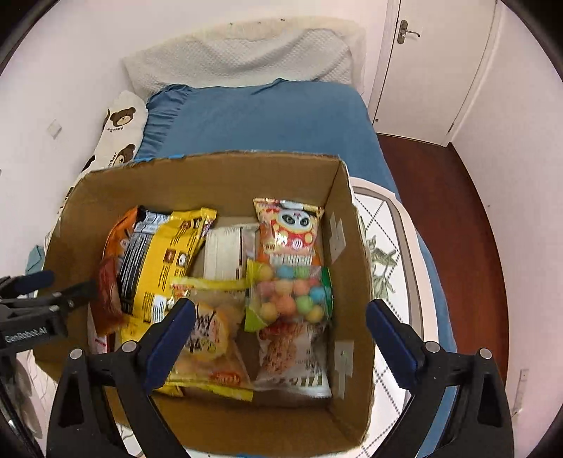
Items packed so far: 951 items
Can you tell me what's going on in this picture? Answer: Black gripper fingers hover around an open cardboard box of packaged snacks, with a blue-covered bed and a white door behind it.
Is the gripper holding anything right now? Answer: No, nothing
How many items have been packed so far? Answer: 951 items
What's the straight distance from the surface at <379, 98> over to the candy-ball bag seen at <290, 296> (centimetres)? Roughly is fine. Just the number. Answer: 155
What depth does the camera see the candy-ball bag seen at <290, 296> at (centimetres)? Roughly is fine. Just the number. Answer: 20
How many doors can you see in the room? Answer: One
